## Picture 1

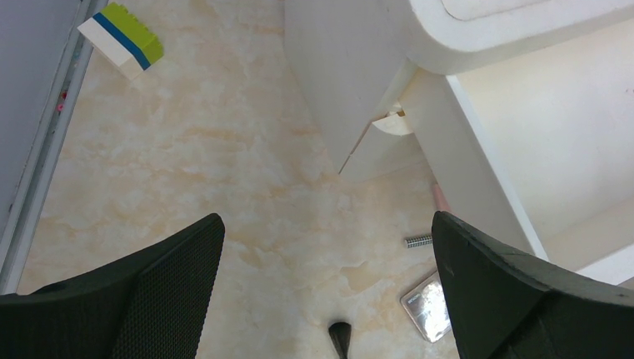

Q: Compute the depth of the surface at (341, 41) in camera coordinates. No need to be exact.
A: 252 mm
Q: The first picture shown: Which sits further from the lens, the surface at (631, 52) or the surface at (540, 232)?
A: The surface at (631, 52)
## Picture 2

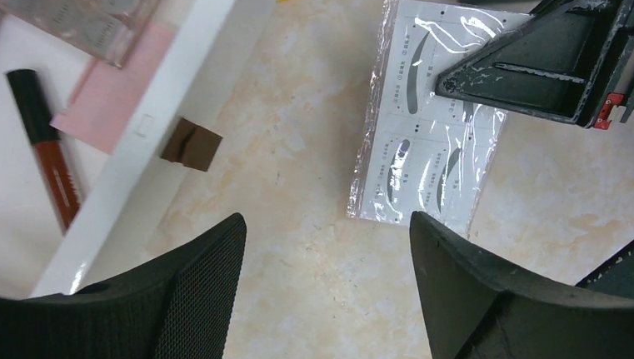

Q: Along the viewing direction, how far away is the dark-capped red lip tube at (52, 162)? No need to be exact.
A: 188 mm
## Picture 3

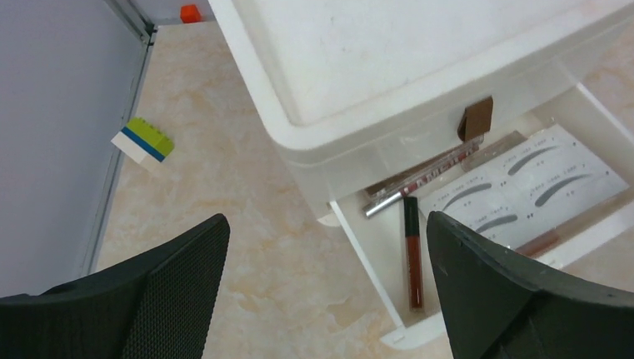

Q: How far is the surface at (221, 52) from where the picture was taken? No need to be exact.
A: 578 mm
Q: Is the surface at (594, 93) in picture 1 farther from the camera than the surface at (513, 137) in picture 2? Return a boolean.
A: False
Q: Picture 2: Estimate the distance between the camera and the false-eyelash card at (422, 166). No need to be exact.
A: 238 mm
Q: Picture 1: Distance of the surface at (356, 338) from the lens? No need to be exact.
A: 360 mm
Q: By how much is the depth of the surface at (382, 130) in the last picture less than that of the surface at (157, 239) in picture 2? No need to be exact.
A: 68 mm
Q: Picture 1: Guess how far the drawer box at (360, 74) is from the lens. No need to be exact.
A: 242 mm
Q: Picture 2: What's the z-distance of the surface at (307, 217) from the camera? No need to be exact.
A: 296 mm
